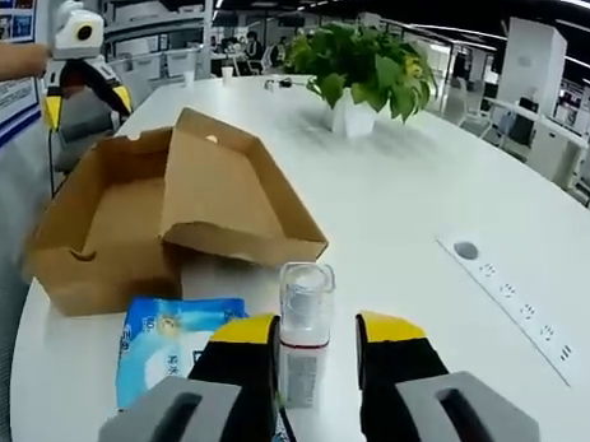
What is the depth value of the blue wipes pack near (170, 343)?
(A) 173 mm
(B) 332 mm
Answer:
(A)
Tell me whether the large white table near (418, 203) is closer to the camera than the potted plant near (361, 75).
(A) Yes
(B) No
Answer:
(A)
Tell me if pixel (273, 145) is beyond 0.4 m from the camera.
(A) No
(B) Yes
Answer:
(B)
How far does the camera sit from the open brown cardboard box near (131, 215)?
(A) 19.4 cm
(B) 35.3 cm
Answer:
(B)
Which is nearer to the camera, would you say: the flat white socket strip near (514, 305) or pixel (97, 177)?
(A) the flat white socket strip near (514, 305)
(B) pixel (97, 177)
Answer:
(A)
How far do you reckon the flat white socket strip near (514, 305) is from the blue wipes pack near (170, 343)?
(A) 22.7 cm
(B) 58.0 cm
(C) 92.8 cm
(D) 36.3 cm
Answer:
(D)
